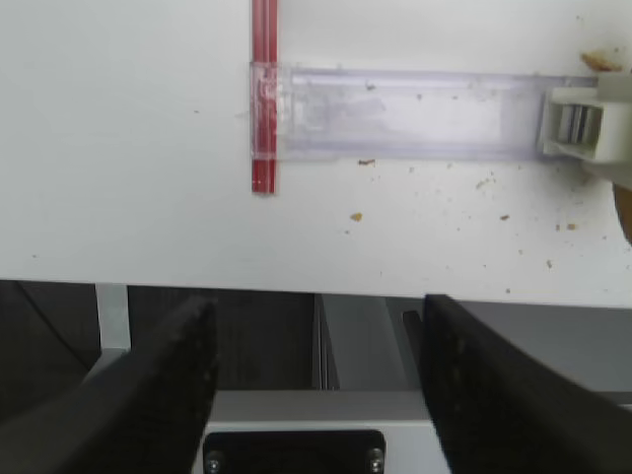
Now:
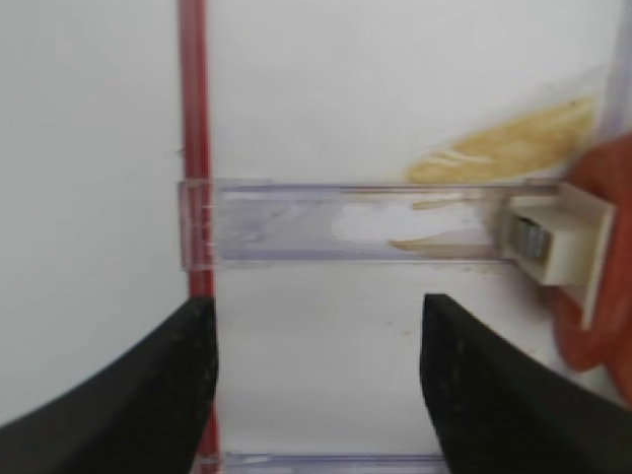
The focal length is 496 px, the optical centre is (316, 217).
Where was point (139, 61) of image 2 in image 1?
out of view
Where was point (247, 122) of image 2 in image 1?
out of view
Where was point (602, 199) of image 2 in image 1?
out of view
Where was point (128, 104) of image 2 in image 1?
out of view
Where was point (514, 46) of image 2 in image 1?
out of view
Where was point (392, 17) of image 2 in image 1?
out of view
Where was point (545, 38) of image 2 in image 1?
out of view
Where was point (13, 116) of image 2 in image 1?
out of view
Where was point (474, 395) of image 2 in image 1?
on the gripper
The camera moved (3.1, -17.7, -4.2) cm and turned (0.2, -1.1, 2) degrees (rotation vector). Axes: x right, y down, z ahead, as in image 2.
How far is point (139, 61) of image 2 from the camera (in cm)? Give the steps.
Match in image 1: out of view, so can't triangulate
Depth ≈ 19.5 cm
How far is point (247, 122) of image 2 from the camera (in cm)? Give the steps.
Match in image 1: out of view, so can't triangulate
Depth ≈ 20.1 cm
